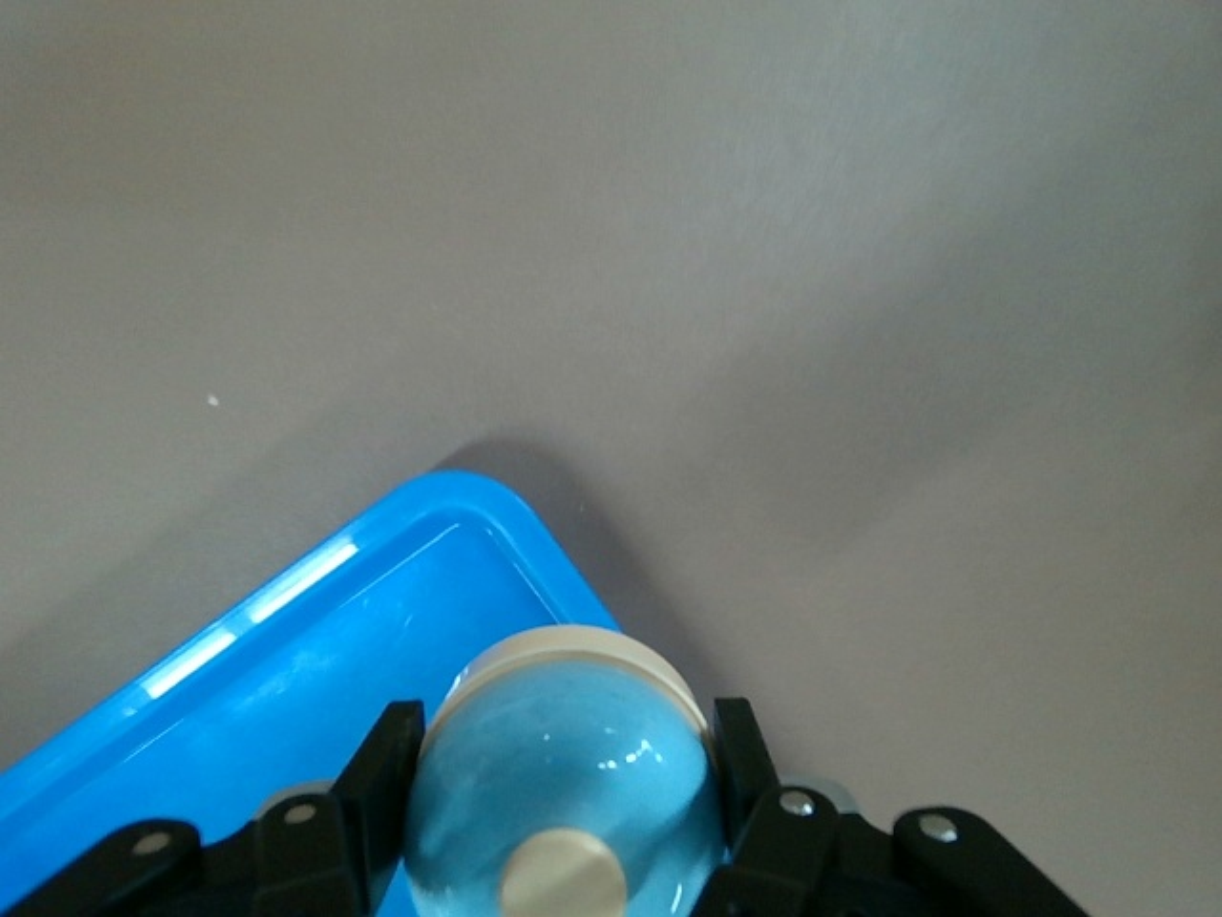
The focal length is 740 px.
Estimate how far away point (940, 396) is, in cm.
29.3
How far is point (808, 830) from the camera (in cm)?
10.6
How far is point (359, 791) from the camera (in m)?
0.120
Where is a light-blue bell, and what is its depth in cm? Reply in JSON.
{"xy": [566, 795], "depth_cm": 11.9}
